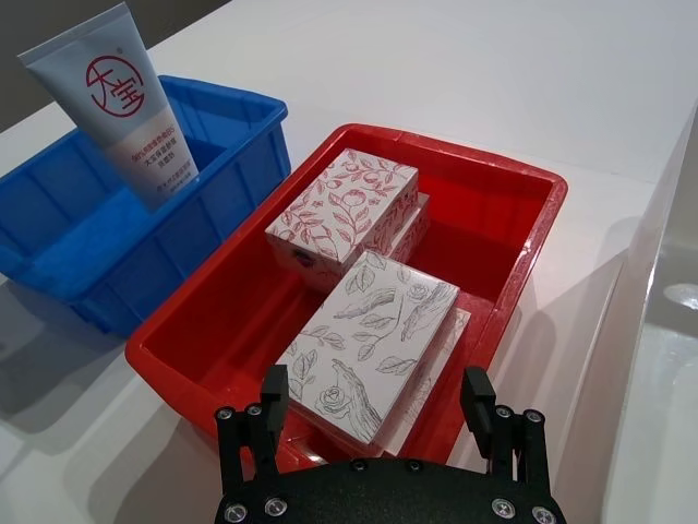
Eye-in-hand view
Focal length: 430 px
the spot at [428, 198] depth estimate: 35.2 centimeters.
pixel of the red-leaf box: [344, 206]
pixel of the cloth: Can't see any cloth.
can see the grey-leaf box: Yes.
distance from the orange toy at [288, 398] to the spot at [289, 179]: No orange toy in view.
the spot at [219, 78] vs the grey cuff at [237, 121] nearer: Can't see any grey cuff.
